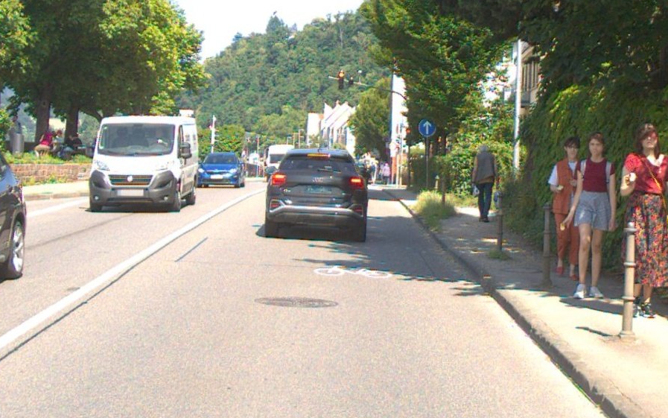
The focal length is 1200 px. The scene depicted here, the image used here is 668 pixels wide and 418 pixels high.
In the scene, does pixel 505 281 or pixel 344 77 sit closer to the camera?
pixel 505 281

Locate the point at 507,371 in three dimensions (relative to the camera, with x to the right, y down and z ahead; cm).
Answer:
(124, 110, 866)

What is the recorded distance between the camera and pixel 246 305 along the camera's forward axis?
1152cm

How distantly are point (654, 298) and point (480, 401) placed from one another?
4083mm

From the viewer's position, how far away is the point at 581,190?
498 inches

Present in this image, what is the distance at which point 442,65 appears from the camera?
37394 mm

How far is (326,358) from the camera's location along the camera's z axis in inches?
346

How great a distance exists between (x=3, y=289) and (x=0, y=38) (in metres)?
33.0

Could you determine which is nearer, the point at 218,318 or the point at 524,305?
the point at 218,318

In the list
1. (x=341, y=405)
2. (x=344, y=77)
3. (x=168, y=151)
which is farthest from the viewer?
(x=344, y=77)

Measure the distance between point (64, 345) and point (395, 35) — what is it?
3427 cm

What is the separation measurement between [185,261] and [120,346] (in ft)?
21.2

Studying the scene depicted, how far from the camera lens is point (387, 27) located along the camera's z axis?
42.6 metres

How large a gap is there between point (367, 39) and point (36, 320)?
142ft

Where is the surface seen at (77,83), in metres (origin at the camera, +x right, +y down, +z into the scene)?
(-13.72, -6.38, 64.20)

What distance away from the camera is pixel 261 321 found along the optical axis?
10.5m

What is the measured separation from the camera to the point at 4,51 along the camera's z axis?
43.4 m

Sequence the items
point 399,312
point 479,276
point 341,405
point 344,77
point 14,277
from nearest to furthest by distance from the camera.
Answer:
point 341,405 < point 399,312 < point 14,277 < point 479,276 < point 344,77

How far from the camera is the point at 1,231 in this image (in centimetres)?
1263

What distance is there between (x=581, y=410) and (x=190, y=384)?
243cm

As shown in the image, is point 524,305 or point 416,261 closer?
point 524,305

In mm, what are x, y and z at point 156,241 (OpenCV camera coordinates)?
(-2689, 454, 18183)

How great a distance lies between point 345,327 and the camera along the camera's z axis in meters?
10.4
